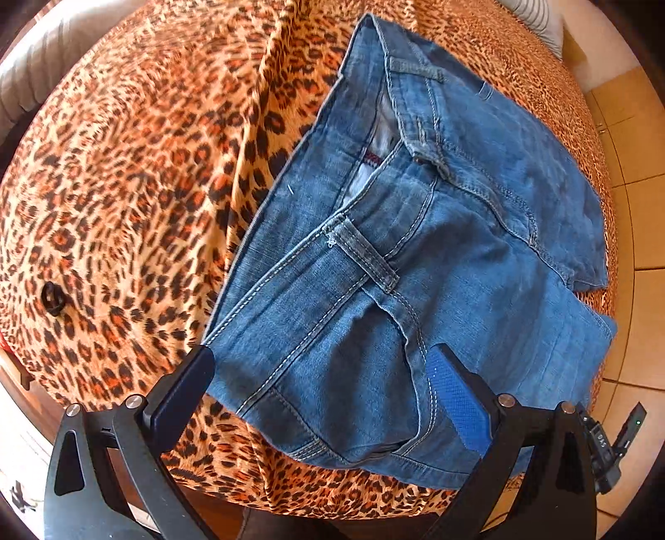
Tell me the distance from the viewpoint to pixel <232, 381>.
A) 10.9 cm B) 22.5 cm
A)
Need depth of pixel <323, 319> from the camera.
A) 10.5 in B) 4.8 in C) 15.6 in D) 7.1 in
B)
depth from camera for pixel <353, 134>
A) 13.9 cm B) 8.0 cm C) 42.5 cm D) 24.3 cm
A)
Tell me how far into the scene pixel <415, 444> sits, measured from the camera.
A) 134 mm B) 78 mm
A)
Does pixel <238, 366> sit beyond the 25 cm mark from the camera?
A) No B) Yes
A)
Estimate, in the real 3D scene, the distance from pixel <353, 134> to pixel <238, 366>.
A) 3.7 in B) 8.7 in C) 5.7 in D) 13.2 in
C)
